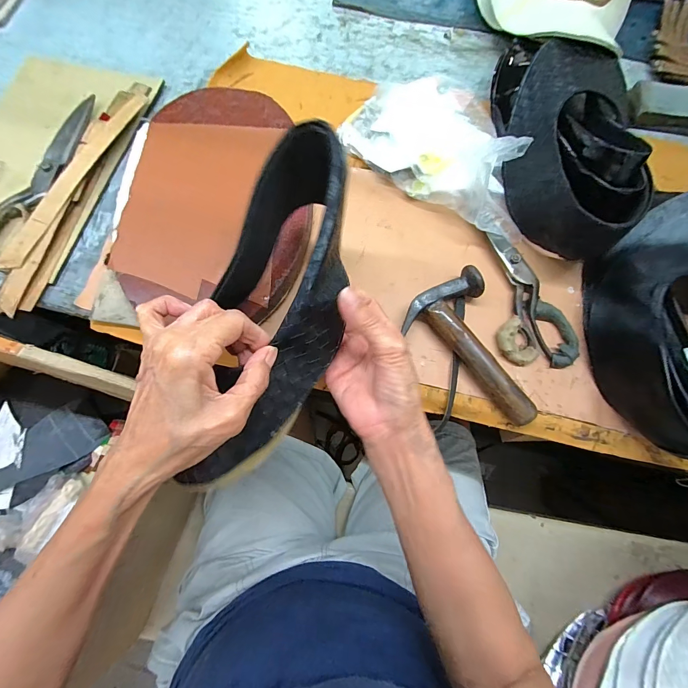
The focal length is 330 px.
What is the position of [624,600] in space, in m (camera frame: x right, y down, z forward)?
(0.386, 0.352, 0.459)

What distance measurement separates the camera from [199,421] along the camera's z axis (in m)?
0.186

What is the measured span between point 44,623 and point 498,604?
278mm

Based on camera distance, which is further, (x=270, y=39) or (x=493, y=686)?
(x=270, y=39)

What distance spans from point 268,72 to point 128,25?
228mm

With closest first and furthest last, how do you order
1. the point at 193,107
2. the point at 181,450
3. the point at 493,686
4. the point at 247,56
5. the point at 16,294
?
the point at 181,450
the point at 493,686
the point at 16,294
the point at 193,107
the point at 247,56

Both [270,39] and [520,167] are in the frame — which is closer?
[520,167]

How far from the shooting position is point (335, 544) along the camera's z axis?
385mm

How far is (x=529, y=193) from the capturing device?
1.133ft

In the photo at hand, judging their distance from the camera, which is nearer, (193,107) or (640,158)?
(640,158)

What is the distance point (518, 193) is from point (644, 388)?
0.225 m

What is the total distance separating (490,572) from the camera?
237 mm

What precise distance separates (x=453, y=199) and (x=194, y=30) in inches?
17.70

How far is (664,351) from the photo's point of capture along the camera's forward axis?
27.1cm

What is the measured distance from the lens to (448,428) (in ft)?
1.676

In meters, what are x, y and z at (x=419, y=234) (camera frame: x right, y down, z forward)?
(0.084, -0.122, 0.373)

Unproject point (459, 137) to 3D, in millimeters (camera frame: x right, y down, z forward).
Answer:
(130, -231, 375)

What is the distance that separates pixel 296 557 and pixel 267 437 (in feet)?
0.850

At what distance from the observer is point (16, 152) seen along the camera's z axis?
1.312 feet

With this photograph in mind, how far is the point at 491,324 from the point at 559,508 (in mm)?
1018

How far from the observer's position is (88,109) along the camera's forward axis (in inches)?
15.95

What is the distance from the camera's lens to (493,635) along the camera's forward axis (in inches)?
8.74

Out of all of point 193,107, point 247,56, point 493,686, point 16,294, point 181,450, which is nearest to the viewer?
point 181,450
